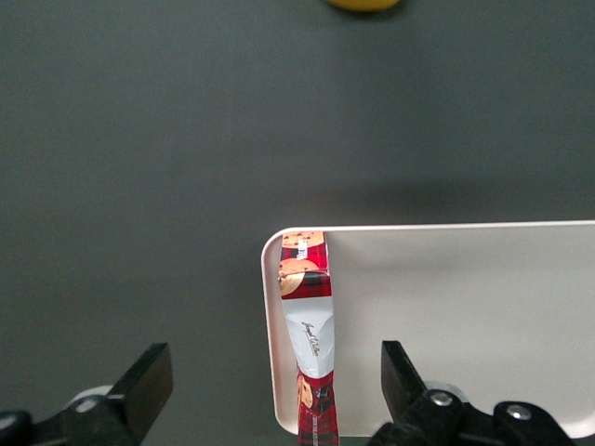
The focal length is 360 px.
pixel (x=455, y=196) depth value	31.3 centimetres.
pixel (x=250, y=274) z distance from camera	34.8 centimetres.
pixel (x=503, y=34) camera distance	27.1 centimetres.
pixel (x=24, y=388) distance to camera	41.2 centimetres.
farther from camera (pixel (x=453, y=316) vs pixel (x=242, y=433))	Pixel (x=242, y=433).
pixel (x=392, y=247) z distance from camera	33.0 centimetres.
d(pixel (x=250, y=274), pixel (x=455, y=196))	20.0 centimetres.
